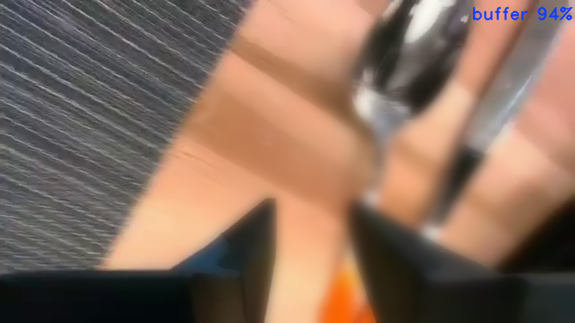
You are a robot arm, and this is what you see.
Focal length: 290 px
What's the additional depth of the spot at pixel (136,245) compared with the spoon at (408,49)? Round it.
5 centimetres

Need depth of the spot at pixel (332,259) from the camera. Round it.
17 centimetres

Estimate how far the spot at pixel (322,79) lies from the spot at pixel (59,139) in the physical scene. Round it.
12 centimetres

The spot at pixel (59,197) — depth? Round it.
14 centimetres

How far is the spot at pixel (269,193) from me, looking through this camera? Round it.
15 centimetres

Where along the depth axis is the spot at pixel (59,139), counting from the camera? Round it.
13 centimetres

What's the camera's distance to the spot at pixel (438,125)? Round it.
15 centimetres

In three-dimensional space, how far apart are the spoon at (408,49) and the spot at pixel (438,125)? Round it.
5 centimetres

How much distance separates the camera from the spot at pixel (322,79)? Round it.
13 centimetres

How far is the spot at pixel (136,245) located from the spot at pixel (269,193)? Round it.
8 centimetres

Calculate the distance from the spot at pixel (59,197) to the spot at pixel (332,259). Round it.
15 centimetres

